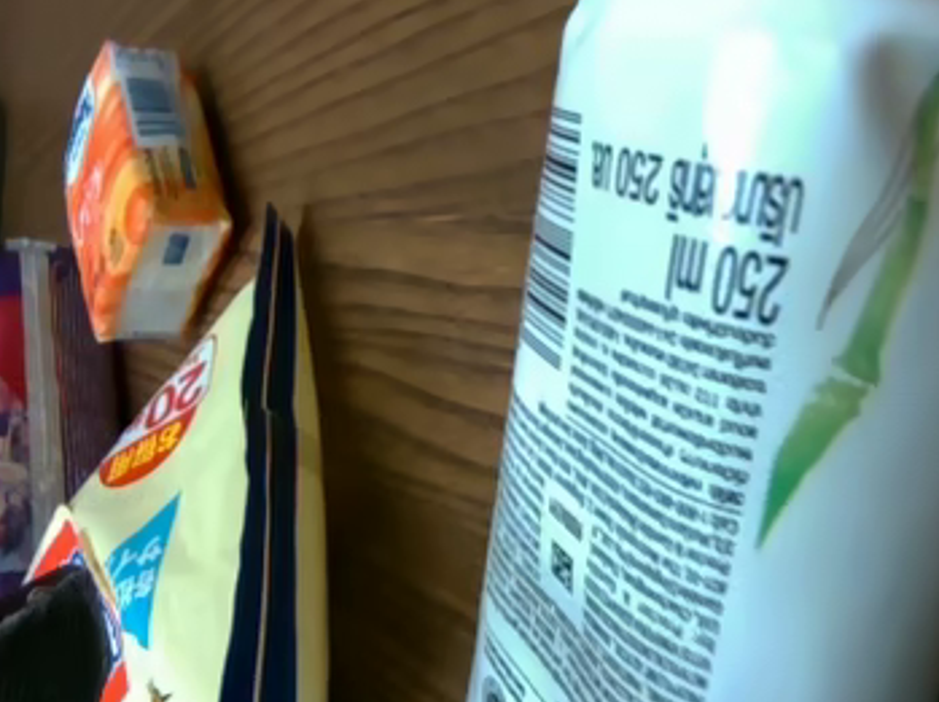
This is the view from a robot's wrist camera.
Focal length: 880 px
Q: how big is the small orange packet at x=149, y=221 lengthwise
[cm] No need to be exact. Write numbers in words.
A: Nine centimetres.
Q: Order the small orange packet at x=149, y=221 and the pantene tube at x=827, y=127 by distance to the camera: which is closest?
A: The pantene tube.
